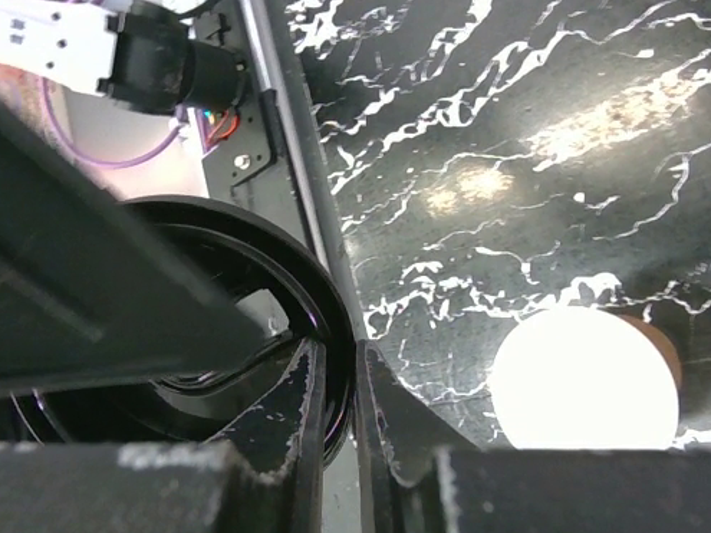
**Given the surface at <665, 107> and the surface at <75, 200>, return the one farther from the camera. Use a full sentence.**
Out of the surface at <665, 107> and the surface at <75, 200>, the one further from the camera is the surface at <665, 107>.

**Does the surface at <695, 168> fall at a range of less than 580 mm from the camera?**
Yep.

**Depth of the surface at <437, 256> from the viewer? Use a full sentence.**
By my estimate, the surface at <437, 256> is 430 mm from the camera.

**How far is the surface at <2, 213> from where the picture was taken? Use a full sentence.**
Measured from the camera, the surface at <2, 213> is 108 mm away.

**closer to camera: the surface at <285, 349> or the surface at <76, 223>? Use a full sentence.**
The nearer to the camera, of the surface at <285, 349> and the surface at <76, 223>, is the surface at <76, 223>.

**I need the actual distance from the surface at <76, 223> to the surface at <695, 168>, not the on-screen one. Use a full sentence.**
The surface at <76, 223> and the surface at <695, 168> sit about 327 mm from each other.

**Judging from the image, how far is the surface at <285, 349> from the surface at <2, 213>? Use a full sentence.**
Measured point to point, the surface at <285, 349> and the surface at <2, 213> are 75 mm apart.

